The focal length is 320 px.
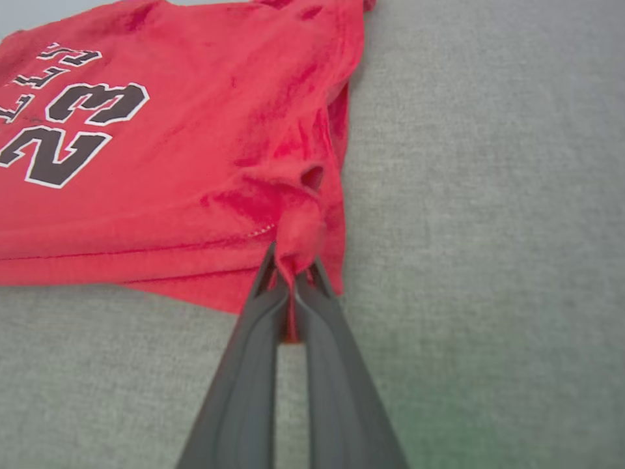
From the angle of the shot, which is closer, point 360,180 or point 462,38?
point 360,180

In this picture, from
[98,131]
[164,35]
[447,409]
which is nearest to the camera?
[447,409]

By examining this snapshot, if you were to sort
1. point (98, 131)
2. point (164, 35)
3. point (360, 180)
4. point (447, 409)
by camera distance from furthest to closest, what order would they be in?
point (164, 35) → point (98, 131) → point (360, 180) → point (447, 409)

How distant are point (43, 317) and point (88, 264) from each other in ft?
0.09

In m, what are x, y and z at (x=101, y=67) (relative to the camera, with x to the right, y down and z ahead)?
(-0.156, -0.124, 0.218)

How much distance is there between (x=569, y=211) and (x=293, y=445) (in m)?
0.14

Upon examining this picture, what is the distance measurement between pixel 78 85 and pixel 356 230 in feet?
0.74

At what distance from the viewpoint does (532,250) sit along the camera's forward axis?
0.402 ft

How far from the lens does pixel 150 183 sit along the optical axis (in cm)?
15.5

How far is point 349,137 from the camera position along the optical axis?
0.525 feet

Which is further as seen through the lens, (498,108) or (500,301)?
(498,108)

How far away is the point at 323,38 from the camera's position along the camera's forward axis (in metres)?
0.19

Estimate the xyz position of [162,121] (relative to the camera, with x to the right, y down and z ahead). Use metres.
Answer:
(-0.087, -0.066, 0.176)

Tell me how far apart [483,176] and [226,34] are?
184 mm

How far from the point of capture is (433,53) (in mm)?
191

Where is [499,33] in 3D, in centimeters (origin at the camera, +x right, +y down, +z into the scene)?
(11.4, -12.3, 19.6)

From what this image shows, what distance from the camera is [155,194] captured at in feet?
0.49

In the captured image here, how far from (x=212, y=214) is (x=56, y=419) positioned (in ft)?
0.32

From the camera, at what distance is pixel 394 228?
0.13 m

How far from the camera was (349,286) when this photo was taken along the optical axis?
0.398 feet

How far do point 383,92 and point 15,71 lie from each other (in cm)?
29.4

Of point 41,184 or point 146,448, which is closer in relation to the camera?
point 146,448

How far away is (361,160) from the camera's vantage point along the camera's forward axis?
151 mm
